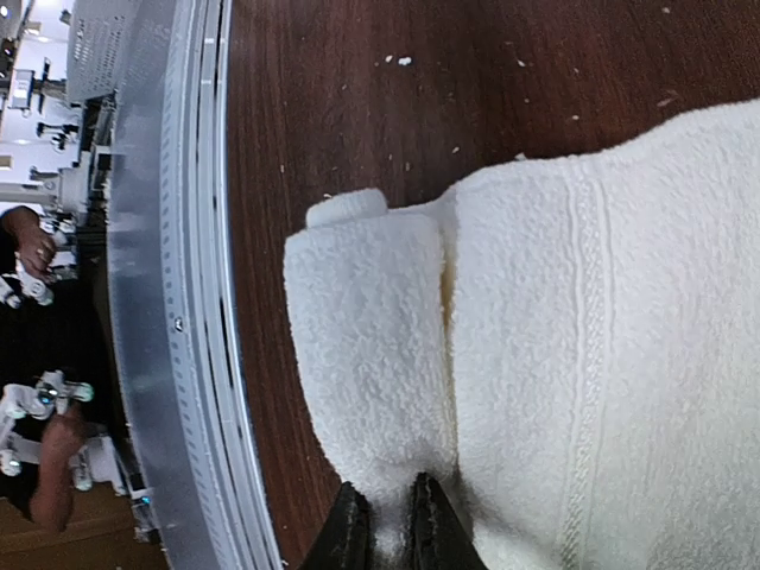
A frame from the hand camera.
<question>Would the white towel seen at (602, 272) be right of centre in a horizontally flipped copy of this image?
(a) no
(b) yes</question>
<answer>a</answer>
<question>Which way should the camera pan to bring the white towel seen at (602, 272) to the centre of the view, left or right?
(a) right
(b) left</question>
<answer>a</answer>
